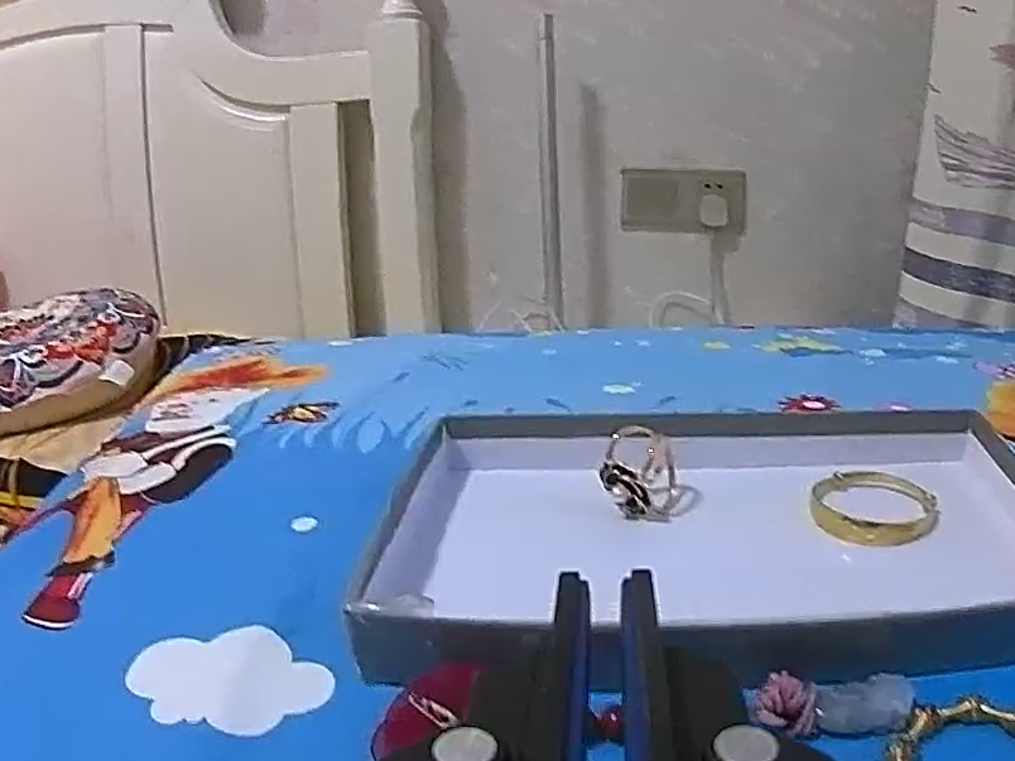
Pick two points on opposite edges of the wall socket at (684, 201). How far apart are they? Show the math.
True span: about 17.7 cm
Endpoints: (621, 201), (745, 201)
Span in the image = 745 - 621 = 124 px
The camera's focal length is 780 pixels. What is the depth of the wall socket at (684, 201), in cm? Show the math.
Depth = focal length * true span / span in the image = 780 * 17.7 / 124 = 111.3 cm
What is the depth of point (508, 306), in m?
1.123
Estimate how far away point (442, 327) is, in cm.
112.2
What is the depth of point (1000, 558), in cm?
31.8
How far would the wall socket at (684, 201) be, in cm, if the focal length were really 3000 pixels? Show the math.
Depth = focal length * true span / span in the image = 3000 * 17.7 / 124 = 428.2 cm
